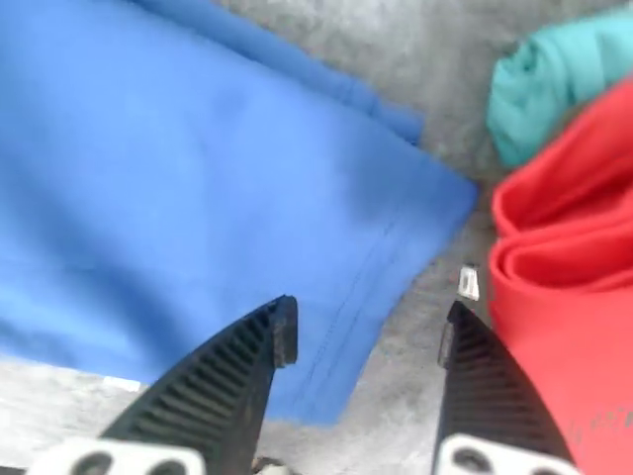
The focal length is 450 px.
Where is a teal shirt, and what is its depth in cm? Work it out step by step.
Position in the image: (554, 80)
Edge pixels: (526, 38), (581, 102)
Size in pixels = sqrt((581 - 526)^2 + (102 - 38)^2) = 84 px
Physical size ≈ 2.5 cm
Distance = focal length * physical size / size in pixels = 450 * 2.5 / 84 = 13.4 cm
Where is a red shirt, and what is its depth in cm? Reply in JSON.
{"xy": [564, 298], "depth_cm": 8.9}
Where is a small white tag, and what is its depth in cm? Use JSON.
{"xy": [470, 283], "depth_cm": 18.9}
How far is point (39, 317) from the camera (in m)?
0.208
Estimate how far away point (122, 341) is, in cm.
21.3
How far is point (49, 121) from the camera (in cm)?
16.3
